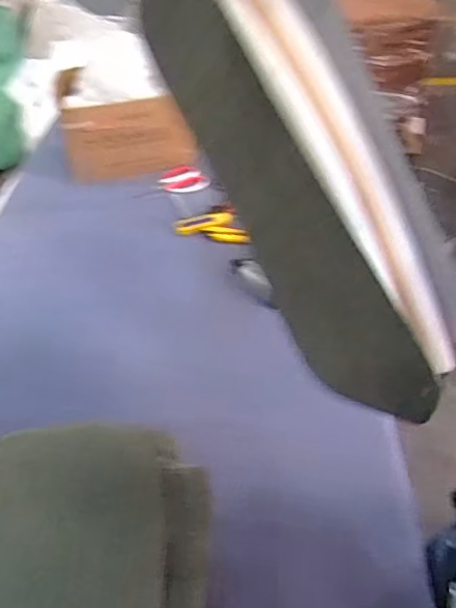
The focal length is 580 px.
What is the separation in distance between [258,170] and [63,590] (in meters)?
0.401

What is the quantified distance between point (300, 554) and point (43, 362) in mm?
512

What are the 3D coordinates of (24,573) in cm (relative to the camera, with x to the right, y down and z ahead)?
(-18.6, 24.4, 54.2)

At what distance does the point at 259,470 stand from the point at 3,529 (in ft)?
1.231

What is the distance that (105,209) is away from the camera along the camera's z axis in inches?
51.29

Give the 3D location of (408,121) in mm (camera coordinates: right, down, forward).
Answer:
(858, -868, 2740)

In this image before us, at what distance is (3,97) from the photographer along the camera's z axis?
7.967 feet

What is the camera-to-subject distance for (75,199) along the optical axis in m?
1.347

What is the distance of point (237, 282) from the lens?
3.555 ft

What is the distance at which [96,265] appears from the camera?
1158 mm

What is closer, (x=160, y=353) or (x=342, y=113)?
(x=342, y=113)

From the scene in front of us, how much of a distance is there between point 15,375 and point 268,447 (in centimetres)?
42.2

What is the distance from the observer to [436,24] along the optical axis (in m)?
2.278

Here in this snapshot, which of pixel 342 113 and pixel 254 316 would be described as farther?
pixel 254 316

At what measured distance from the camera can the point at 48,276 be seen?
3.719 feet

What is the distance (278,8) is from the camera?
0.421 metres

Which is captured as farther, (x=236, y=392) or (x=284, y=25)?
(x=236, y=392)

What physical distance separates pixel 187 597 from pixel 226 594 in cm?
10.5

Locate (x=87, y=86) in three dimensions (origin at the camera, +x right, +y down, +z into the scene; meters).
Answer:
(-0.340, -0.527, 1.358)

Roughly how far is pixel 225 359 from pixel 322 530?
31.7cm

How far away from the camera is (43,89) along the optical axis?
2.485 m

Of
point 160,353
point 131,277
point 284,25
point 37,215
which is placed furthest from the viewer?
point 37,215

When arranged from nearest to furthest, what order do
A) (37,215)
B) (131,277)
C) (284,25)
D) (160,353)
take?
(284,25) < (160,353) < (131,277) < (37,215)
